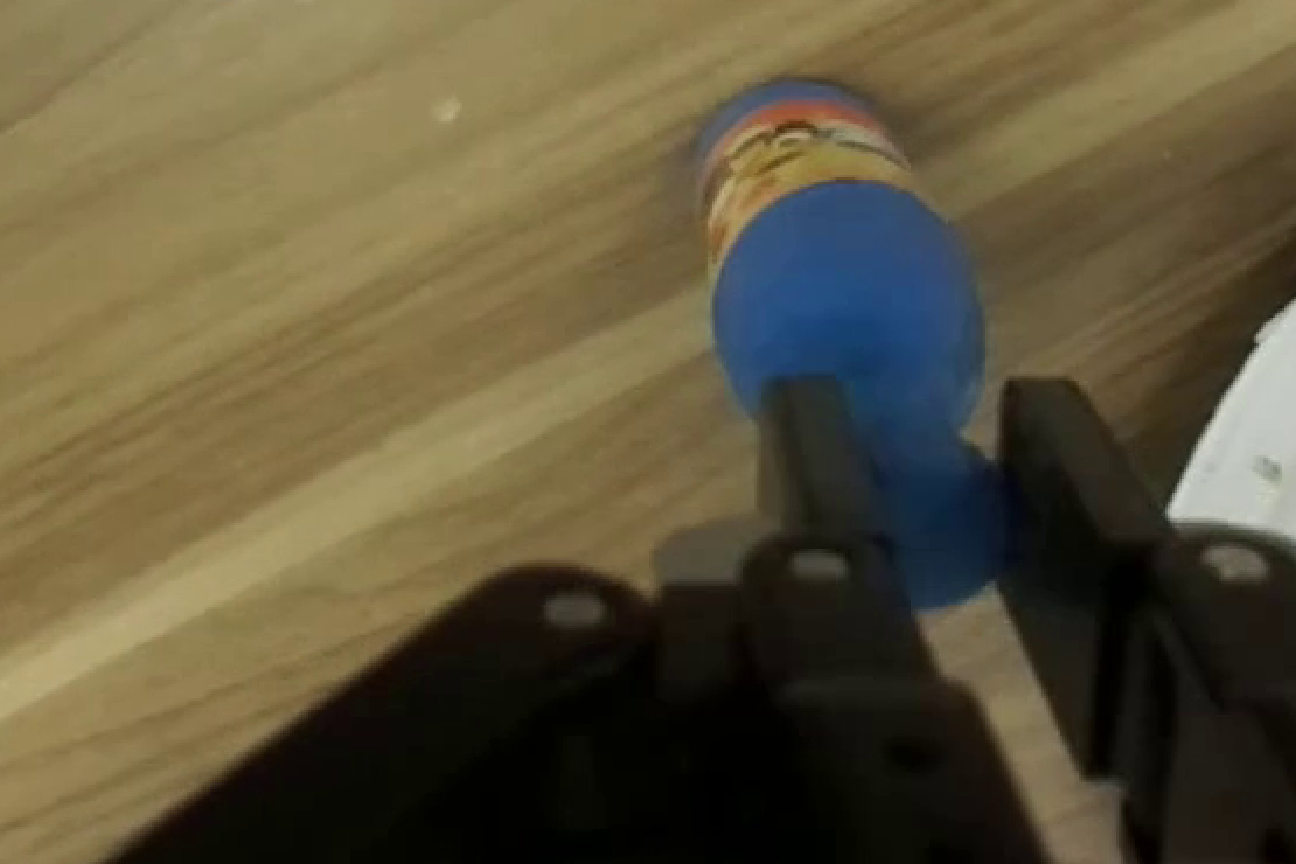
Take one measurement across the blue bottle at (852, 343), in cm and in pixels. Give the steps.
Physical size ≈ 3.2 cm
Edge pixels: (720, 358), (982, 329)
Size in pixels = √((982 - 720)² + (358 - 329)²) = 264 px
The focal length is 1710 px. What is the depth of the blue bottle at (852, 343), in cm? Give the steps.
Depth = focal length × physical size / size in pixels = 1710 × 3.2 / 264 = 20.7 cm
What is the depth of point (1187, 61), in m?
0.259
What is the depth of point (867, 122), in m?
0.243
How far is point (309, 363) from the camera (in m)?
0.277
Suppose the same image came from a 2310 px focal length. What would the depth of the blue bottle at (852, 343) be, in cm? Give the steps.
Depth = focal length × physical size / size in pixels = 2310 × 3.2 / 264 = 28.0 cm
